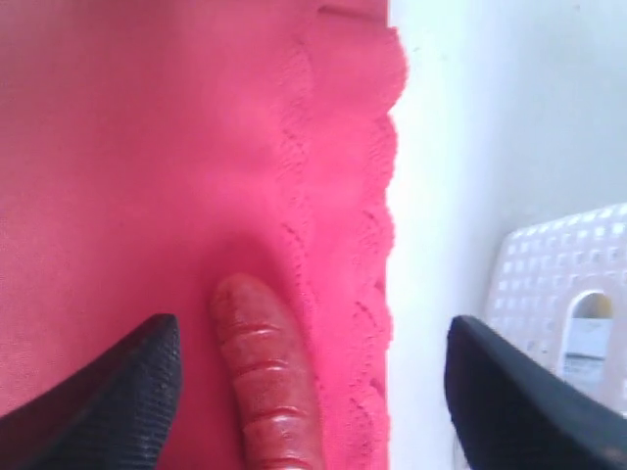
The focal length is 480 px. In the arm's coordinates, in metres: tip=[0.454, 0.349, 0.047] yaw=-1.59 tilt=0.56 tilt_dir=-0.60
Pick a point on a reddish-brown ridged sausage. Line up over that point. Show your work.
Reddish-brown ridged sausage: at (259, 377)
Spot straight below the gripper: (267, 326)
Offset right in the picture ≈ -0.003 m
Offset up in the picture ≈ -0.016 m
Picture right, in the arm's axes = (cos(yaw), sin(yaw)) = (cos(-1.59), sin(-1.59)) = (-0.019, -1.000)
Picture up, in the arm's axes = (-sin(yaw), cos(yaw)) = (1.000, -0.019)
Move = offset right · picture right + offset up · picture up = -0.003 · (-0.019, -1.000) + (-0.016) · (1.000, -0.019) = (-0.016, 0.003) m
Goal = tip + move = (0.454, 0.349) + (-0.016, 0.003) = (0.438, 0.352) m
Distance to move = √((-0.016)² + 0.003²) = 0.016 m
Lined up to begin with (within 0.02 m)? 0.016 < 0.02, so yes
